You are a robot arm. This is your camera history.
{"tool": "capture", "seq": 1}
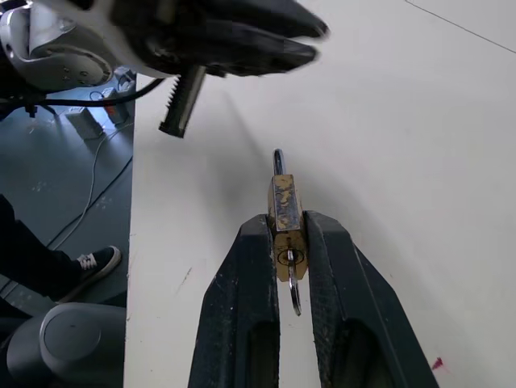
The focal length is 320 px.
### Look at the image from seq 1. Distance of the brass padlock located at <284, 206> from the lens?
Maybe 9.7 centimetres.

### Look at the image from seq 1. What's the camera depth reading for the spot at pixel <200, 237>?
23.6 centimetres from the camera.

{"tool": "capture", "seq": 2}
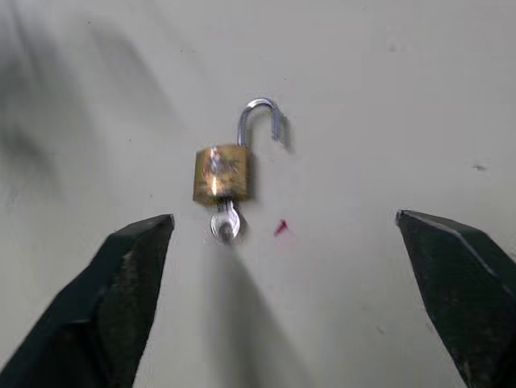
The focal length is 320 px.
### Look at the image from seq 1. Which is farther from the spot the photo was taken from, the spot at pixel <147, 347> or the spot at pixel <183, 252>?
I think the spot at pixel <183, 252>.

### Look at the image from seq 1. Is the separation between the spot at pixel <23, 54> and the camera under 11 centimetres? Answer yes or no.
No.

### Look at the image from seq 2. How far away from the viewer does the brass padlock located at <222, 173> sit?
Looks like 13.4 centimetres.

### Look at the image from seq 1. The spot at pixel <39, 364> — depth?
I'd say 30.6 centimetres.

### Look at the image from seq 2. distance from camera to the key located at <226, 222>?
About 13.7 centimetres from the camera.

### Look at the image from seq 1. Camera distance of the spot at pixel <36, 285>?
About 92.5 centimetres from the camera.

